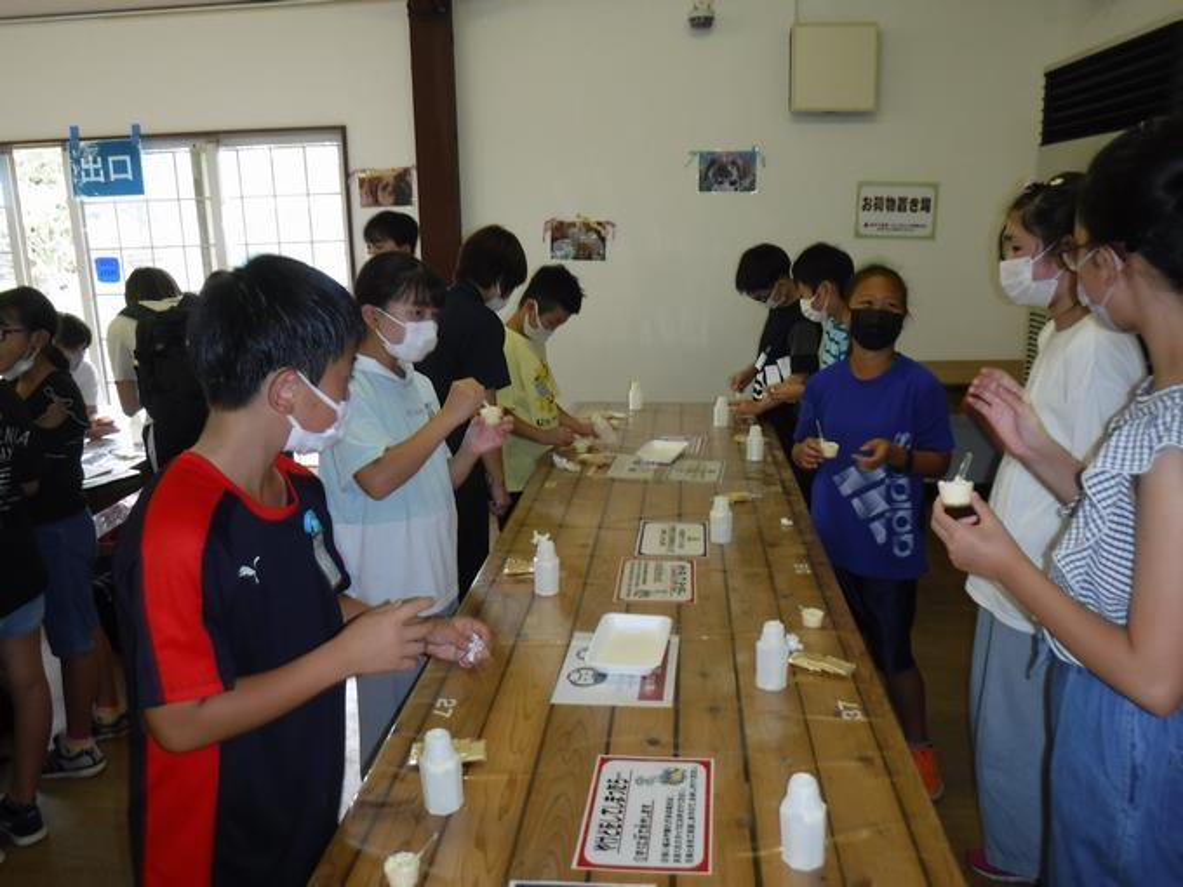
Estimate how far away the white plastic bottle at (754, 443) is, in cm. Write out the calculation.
Edges: (755, 424), (754, 462)
Real span ~ 12.8 cm
Apparent span = sqrt((755 - 754)**2 + (462 - 424)**2) = 38 px
Focal length ~ 870 px
Depth = focal length * real span / apparent span = 870 * 12.8 / 38 = 293.1 cm
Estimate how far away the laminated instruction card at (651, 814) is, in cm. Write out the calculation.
Edges: (583, 814), (713, 814)
Real span ~ 16.7 cm
Apparent span = 713 - 583 = 130 px
Depth = focal length * real span / apparent span = 870 * 16.7 / 130 = 111.8 cm
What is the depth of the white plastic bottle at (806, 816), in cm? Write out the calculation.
Edges: (803, 772), (803, 872)
Real span ~ 11.8 cm
Apparent span = 872 - 772 = 100 px
Depth = focal length * real span / apparent span = 870 * 11.8 / 100 = 102.7 cm
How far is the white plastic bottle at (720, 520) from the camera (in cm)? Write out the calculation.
Edges: (720, 495), (720, 545)
Real span ~ 12.1 cm
Apparent span = 545 - 495 = 50 px
Depth = focal length * real span / apparent span = 870 * 12.1 / 50 = 210.5 cm
